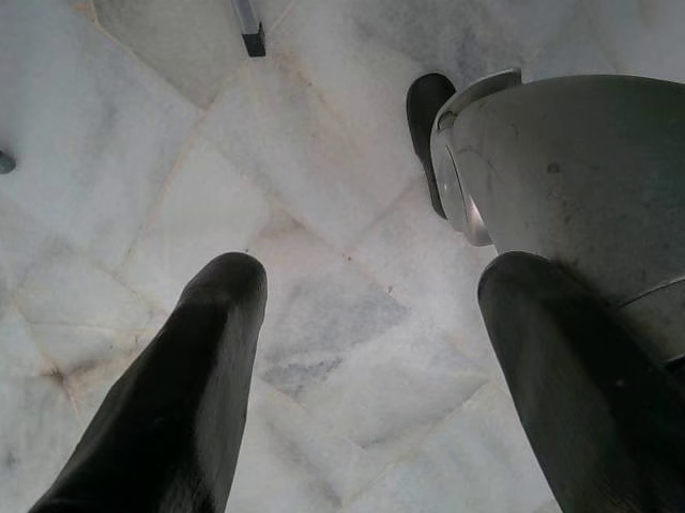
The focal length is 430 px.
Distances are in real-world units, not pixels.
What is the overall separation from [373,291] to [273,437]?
30.7 centimetres

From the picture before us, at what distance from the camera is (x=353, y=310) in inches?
25.08

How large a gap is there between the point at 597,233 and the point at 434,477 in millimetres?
738

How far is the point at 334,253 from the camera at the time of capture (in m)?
0.61

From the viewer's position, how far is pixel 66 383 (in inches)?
27.63

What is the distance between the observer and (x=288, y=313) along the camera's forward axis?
643 millimetres

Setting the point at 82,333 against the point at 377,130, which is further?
the point at 82,333

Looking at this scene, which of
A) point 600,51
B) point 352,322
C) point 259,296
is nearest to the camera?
point 259,296

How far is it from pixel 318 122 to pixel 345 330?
30.2 centimetres

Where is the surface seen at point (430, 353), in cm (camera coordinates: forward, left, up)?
(65.2, -13.3, -14.7)

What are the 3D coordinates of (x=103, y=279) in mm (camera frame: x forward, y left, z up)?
(643, 360, -35)

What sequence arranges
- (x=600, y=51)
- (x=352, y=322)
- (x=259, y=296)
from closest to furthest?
(x=259, y=296) < (x=600, y=51) < (x=352, y=322)

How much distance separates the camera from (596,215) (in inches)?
3.75

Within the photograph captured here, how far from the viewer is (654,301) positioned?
0.08 metres

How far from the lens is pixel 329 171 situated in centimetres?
57.6

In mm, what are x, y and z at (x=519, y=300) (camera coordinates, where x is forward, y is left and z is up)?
(80, -33, -8)

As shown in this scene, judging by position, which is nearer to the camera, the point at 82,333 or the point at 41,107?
the point at 41,107

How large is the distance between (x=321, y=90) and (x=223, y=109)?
13.0cm

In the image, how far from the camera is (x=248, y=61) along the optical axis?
53.5 cm

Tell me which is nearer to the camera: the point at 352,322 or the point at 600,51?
the point at 600,51

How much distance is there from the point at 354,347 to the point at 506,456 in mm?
319

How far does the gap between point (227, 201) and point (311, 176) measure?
0.12m

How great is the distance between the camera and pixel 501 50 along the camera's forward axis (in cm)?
51.9
